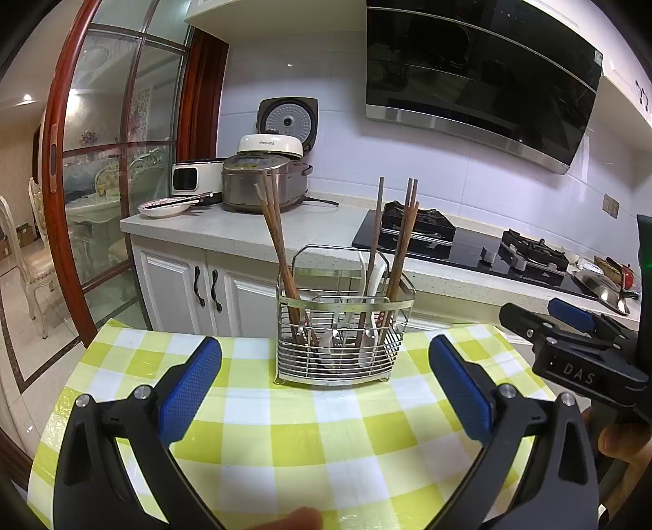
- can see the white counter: true
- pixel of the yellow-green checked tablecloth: (285,432)
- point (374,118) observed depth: 81.5 cm
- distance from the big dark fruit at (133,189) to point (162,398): not in view
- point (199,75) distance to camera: 85.0 cm
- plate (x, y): (163,210)
